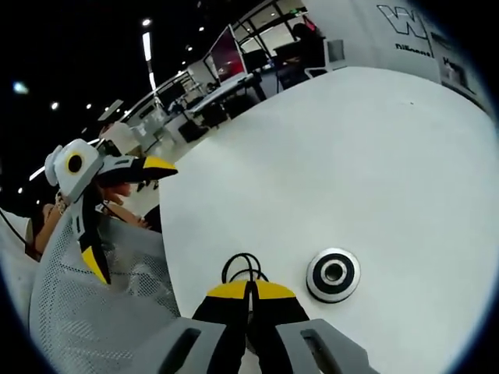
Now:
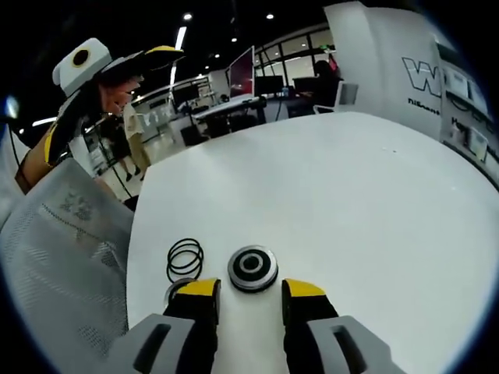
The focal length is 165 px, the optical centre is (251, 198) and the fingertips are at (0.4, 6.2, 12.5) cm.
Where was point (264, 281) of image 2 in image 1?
[351, 289]
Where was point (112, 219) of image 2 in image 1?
[139, 248]
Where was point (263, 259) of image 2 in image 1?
[346, 264]
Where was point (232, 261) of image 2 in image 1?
[310, 272]
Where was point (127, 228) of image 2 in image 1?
[160, 254]
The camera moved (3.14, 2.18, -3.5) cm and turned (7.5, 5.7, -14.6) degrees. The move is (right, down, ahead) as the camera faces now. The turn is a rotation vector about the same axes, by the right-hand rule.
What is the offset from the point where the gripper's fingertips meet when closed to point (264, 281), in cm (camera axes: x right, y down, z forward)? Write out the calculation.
Same point in image 1: (351, 289)
Lens distortion: too large to triangulate
Estimated depth ≈ 11.7 cm
Right of the camera ≈ 1.0 cm
Down from the camera ≈ 6.5 cm
From the fingertips = (right, down, depth) - fingertips = (1.0, 6.5, 11.7) - (0.4, 6.2, 12.5) = (0.6, 0.3, -0.8) cm
Between the fingers? yes
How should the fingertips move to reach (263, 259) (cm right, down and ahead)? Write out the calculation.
Same point in image 1: (346, 264)
Lens distortion: too large to triangulate
Estimated depth ≈ 13.2 cm
Right of the camera ≈ 1.1 cm
Down from the camera ≈ 5.1 cm
From the fingertips = (right, down, depth) - fingertips = (1.1, 5.1, 13.2) - (0.4, 6.2, 12.5) = (0.7, -1.1, 0.7) cm
Between the fingers? maybe
